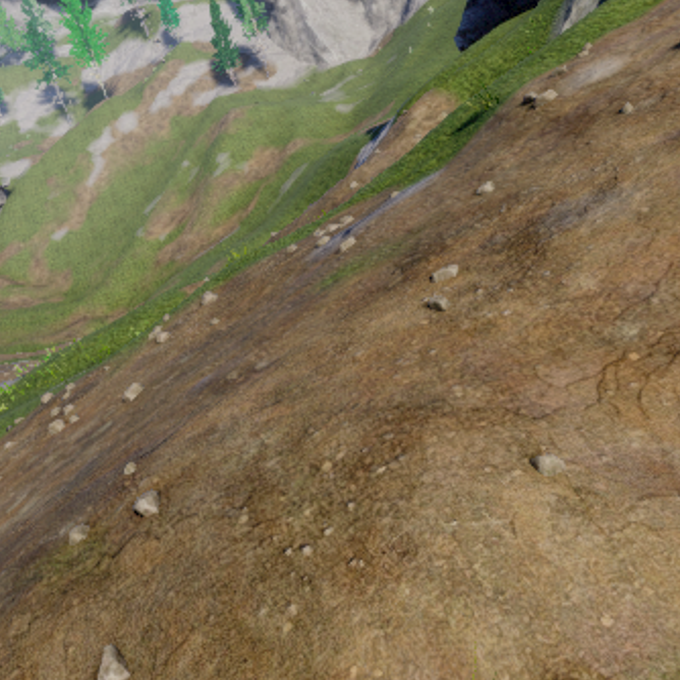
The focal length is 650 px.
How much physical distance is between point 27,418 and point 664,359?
11.4 metres

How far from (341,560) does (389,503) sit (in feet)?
1.42

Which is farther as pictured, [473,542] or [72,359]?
[72,359]

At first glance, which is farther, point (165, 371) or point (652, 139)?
point (165, 371)

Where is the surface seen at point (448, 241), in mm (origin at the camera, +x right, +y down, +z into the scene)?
(1197, -1137, 7565)

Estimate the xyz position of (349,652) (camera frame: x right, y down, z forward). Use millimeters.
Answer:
(25, 1543, 3309)

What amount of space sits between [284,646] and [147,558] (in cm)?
129

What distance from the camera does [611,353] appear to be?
4.90 meters

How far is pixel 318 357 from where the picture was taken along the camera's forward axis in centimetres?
621

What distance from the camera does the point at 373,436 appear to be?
178 inches

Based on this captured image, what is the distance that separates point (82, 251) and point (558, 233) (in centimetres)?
6654

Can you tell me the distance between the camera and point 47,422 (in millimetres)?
11142

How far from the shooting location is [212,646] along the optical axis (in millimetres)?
3573

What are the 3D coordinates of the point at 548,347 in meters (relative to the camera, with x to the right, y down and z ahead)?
(1.54, 0.04, 5.13)

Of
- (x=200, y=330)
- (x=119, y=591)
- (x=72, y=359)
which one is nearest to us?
(x=119, y=591)

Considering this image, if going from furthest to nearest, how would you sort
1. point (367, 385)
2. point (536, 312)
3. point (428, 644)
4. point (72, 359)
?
point (72, 359)
point (536, 312)
point (367, 385)
point (428, 644)

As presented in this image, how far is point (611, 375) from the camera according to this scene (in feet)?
15.4

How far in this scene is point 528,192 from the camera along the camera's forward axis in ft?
25.5

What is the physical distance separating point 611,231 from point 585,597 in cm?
383

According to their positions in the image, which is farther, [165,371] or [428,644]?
[165,371]

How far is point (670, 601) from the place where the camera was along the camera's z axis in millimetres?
3455

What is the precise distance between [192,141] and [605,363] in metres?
73.3

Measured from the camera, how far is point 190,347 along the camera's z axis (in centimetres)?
1007
